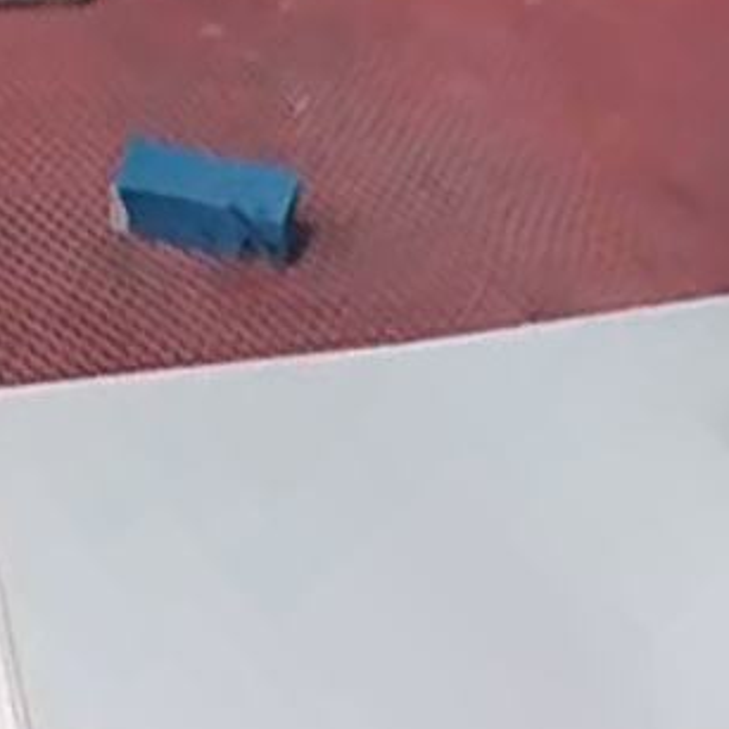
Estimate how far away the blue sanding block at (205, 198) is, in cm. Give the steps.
Edge pixels: (111, 187), (297, 224)
Physical size: about 6.4 cm
Size in the image = sqrt((297 - 111)^2 + (224 - 187)^2) = 190 px
Focal length: about 1670 px
Depth = focal length * physical size / size in the image = 1670 * 6.4 / 190 = 56.3 cm
